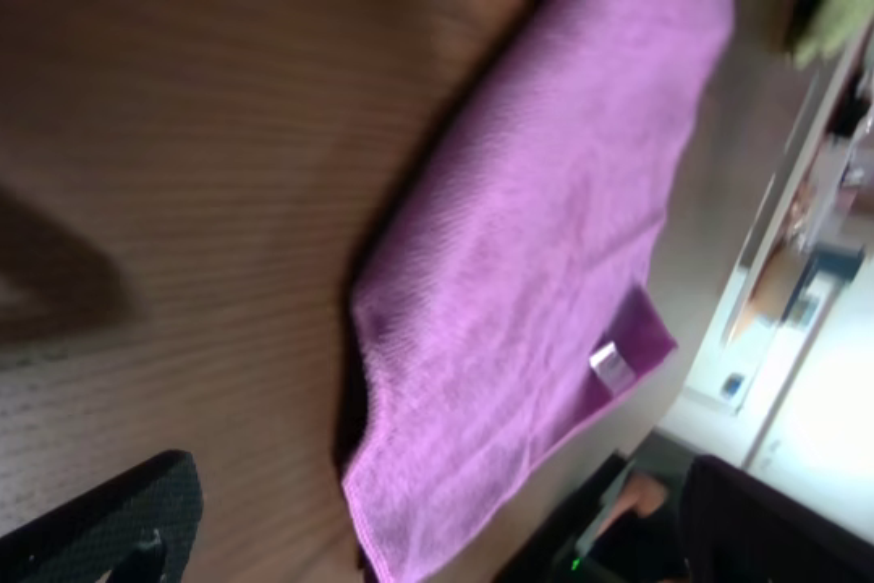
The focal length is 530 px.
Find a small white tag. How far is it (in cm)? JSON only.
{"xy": [615, 373], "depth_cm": 37.0}
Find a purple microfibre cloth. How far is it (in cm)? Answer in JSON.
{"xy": [500, 284], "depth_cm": 22.4}
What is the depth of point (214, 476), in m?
0.14
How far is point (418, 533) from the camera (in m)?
0.24
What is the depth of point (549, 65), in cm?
16.2
